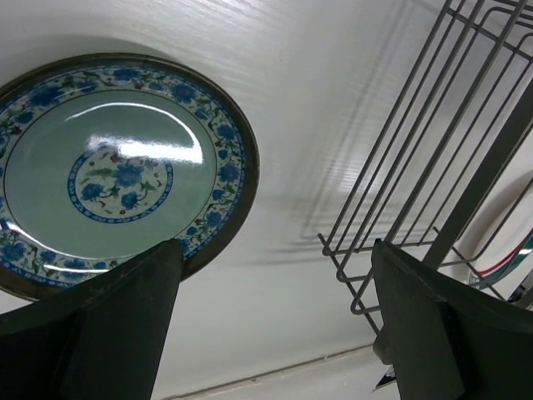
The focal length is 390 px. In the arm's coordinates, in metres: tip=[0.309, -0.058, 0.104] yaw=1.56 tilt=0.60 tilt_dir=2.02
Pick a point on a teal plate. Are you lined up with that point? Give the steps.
Teal plate: pixel (105, 155)
Where the gripper would land if lowered vertically: (186, 143)
Offset right in the image ≈ -0.041 m
Offset up in the image ≈ 0.005 m (measured in the arm's xy plane; from this camera angle, the point appears below the landing spot)
Image right, in the arm's axes = (cos(yaw), sin(yaw)) = (cos(1.56), sin(1.56)) = (0.011, 1.000)
Image up, in the arm's axes = (-sin(yaw), cos(yaw)) = (-1.000, 0.011)
Move = offset right · image right + offset up · image up = -0.041 · (0.011, 1.000) + 0.005 · (-1.000, 0.011) = (-0.005, -0.041) m
Target = tip + move = (0.309, -0.058) + (-0.005, -0.041) = (0.304, -0.099) m
Length of the move = √((-0.005)² + (-0.041)²) = 0.041 m
Lined up (within 0.02 m)? 0.041 ≥ 0.02, so no
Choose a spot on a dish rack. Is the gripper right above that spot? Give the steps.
Dish rack: pixel (393, 198)
Where the gripper would land if lowered vertically: (186, 143)
Offset right in the image ≈ 0.183 m
Offset up in the image ≈ -0.110 m
Image right, in the arm's axes = (cos(yaw), sin(yaw)) = (cos(1.56), sin(1.56)) = (0.011, 1.000)
Image up, in the arm's axes = (-sin(yaw), cos(yaw)) = (-1.000, 0.011)
Move = offset right · image right + offset up · image up = 0.183 · (0.011, 1.000) + (-0.110) · (-1.000, 0.011) = (0.112, 0.182) m
Target = tip + move = (0.309, -0.058) + (0.112, 0.182) = (0.421, 0.124) m
Length of the move = √(0.112² + 0.182²) = 0.214 m
Lined up (within 0.02 m)? 0.214 ≥ 0.02, so no
